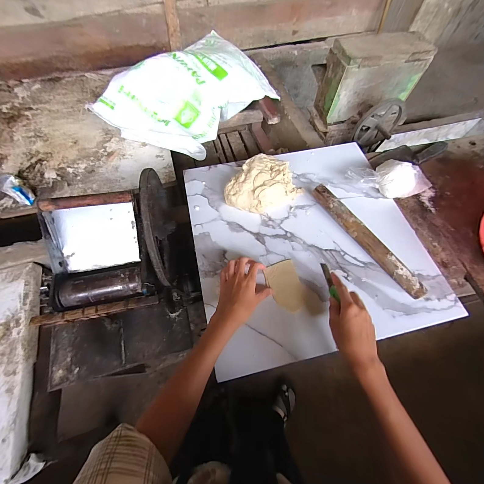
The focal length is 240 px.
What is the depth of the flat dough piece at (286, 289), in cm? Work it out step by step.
Edges: (275, 263), (297, 311)
True size: about 10.8 cm
Apparent size = sqrt((297 - 275)^2 + (311 - 263)^2) = 53 px
Depth = focal length * true size / apparent size = 240 * 10.8 / 53 = 48.9 cm
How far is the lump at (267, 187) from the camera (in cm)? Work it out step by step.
Edges: (223, 191), (300, 191)
True size: about 18.1 cm
Apparent size = 300 - 223 = 77 px
Depth = focal length * true size / apparent size = 240 * 18.1 / 77 = 56.4 cm
